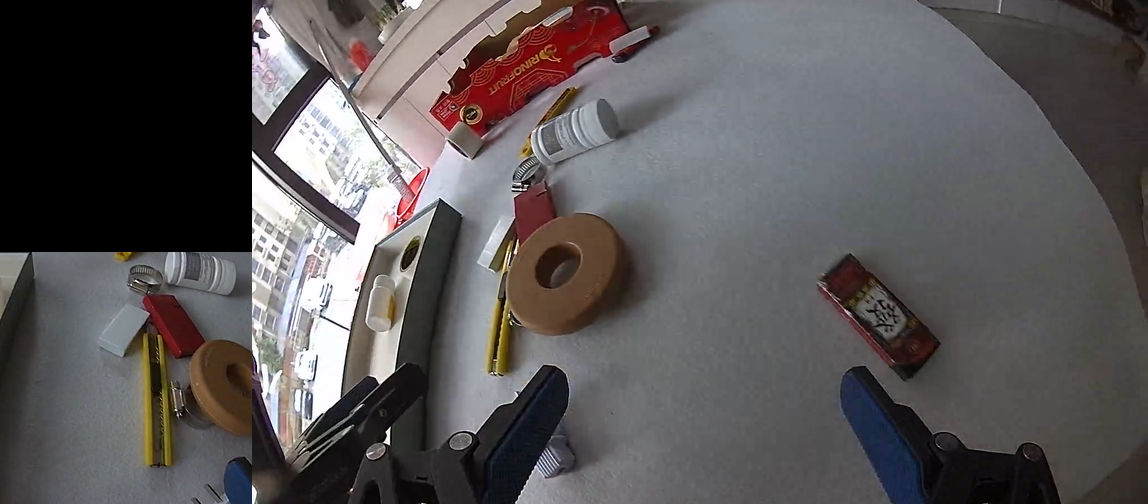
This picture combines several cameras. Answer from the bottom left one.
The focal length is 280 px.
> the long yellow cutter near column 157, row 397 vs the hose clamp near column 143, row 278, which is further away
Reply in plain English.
The hose clamp.
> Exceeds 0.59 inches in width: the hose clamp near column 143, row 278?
yes
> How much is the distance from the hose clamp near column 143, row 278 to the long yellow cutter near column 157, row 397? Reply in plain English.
Looks like 5.1 inches.
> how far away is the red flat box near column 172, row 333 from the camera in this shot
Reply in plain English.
Maybe 8.7 inches.
